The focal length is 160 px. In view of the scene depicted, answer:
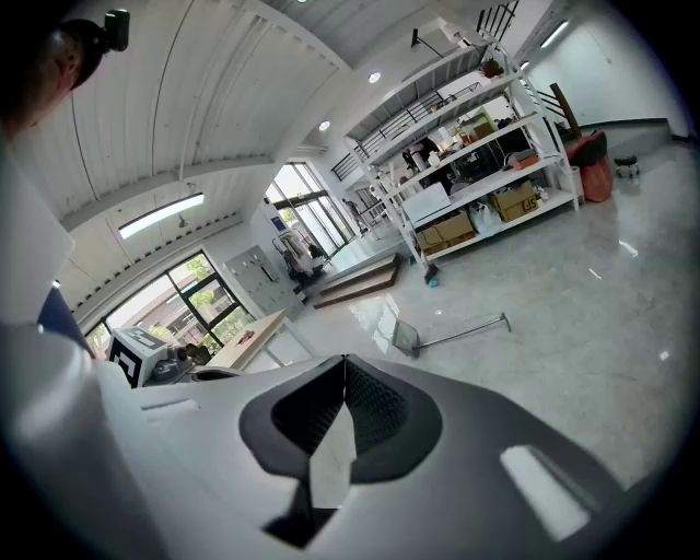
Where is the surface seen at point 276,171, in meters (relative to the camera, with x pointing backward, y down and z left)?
(-2.511, -1.878, 1.345)

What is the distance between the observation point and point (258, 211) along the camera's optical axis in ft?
12.881

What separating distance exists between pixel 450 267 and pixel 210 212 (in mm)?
4040

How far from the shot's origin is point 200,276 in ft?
9.260

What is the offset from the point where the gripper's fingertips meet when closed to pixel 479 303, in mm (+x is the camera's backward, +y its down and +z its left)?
(-951, 149, -965)

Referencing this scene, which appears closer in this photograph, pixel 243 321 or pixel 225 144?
pixel 225 144

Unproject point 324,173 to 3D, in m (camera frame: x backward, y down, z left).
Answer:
(-6.042, -4.188, 1.114)

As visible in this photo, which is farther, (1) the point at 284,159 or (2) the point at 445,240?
(1) the point at 284,159

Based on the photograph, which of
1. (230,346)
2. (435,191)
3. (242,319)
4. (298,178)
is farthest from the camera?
(298,178)

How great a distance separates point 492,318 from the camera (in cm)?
88.2

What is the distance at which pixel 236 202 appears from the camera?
2.906m

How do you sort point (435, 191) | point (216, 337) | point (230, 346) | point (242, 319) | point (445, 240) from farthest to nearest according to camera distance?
point (242, 319) → point (216, 337) → point (445, 240) → point (435, 191) → point (230, 346)

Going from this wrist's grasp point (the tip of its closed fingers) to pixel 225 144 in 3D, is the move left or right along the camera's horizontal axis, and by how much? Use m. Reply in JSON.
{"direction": "left", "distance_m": 1.571}

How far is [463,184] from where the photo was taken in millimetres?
1663

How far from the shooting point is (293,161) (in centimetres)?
544.9

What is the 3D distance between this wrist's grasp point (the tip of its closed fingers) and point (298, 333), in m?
1.186

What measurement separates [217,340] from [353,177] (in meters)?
6.824

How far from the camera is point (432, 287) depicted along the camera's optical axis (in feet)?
5.214

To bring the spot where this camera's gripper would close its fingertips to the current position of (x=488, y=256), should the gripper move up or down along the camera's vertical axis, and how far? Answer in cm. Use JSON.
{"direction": "up", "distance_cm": 25.3}

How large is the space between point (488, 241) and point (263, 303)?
149.68 inches

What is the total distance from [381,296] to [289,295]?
91.96 inches

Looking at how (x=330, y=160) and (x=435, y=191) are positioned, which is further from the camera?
(x=330, y=160)

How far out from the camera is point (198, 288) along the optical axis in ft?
9.005

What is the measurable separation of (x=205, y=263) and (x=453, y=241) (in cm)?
450.1

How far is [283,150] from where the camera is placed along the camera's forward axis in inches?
85.60

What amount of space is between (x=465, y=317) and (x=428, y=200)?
3.668ft

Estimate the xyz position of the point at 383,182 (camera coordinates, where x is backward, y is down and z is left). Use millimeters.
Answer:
(-1575, -985, -328)
